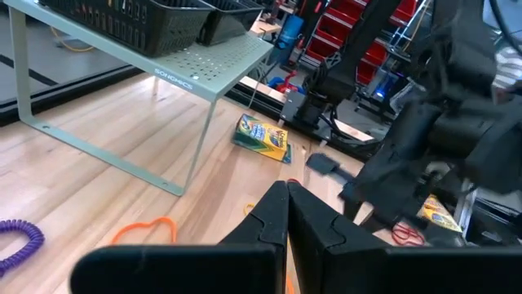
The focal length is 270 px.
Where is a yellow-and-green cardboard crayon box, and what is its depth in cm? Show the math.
Pixel: (258, 135)
Endpoints: (236, 127), (289, 148)
Span in pixels = √((289 - 236)² + (148 - 127)²) = 57 px
Actual span ≈ 10.6 cm
Distance = focal length × actual span / span in pixels = 270 × 10.6 / 57 = 50.2 cm
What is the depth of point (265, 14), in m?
2.101
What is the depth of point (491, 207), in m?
0.654
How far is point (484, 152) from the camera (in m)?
0.210
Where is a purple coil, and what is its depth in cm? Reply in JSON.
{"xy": [20, 256], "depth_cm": 21.7}
